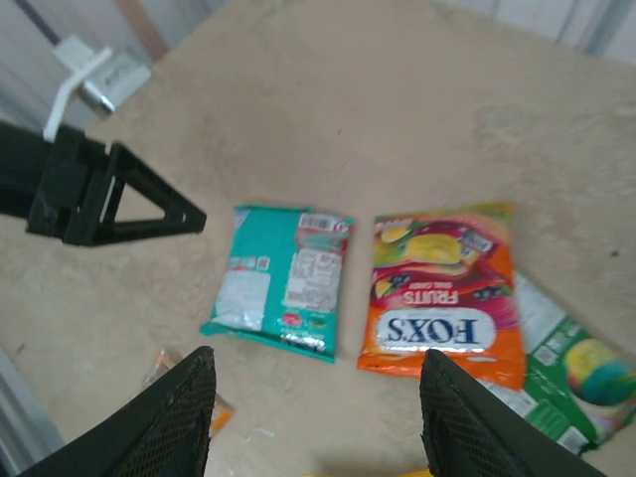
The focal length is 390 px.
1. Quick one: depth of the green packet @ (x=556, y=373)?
Around 30.2 centimeters
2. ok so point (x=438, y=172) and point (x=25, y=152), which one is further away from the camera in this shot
Point (x=438, y=172)
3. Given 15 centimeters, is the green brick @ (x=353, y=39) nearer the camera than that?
Not in frame
